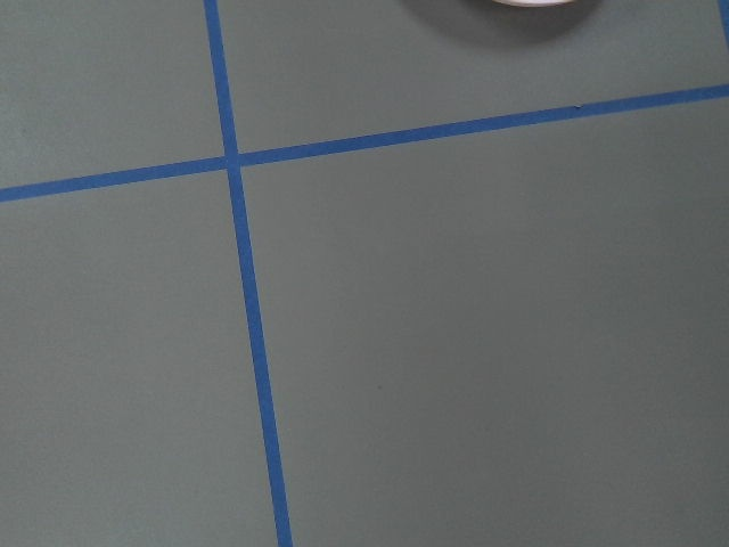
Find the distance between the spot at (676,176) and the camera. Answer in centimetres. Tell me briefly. Maybe 40.5 centimetres.
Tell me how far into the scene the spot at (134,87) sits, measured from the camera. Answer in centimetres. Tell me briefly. About 40.1 centimetres.
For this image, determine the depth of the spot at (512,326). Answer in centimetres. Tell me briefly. 39.3 centimetres.
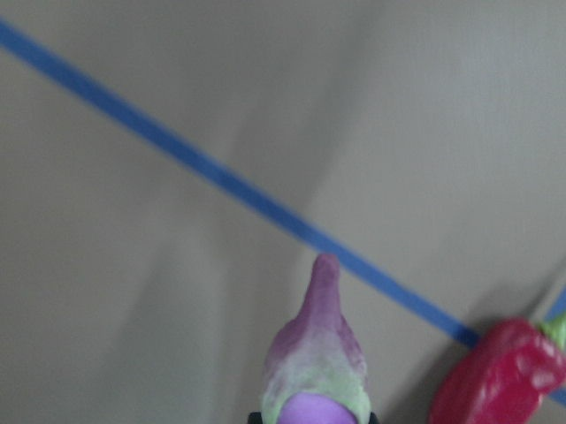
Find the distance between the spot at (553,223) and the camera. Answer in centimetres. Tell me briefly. Maybe 25.2 centimetres.
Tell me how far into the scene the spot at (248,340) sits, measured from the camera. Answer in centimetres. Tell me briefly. About 23.6 centimetres.
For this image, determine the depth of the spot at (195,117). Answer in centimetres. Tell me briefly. 21.0 centimetres.
